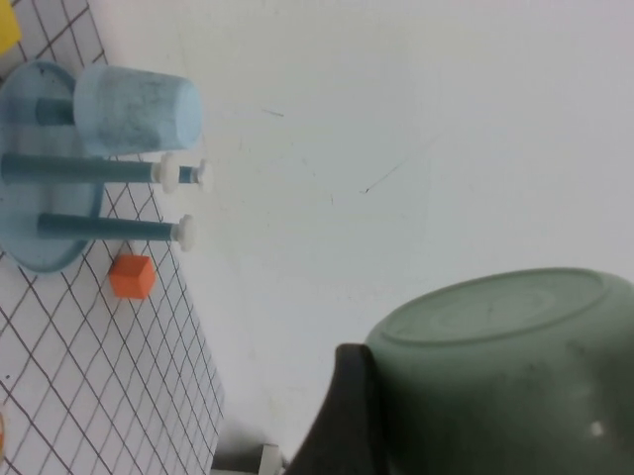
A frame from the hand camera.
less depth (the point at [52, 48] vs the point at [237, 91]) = the point at [52, 48]
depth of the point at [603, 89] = 60.3 cm
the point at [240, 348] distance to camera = 98.7 cm
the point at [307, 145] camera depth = 69.1 cm
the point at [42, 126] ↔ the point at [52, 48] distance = 7.8 cm
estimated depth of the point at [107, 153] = 52.9 cm
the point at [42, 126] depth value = 54.7 cm
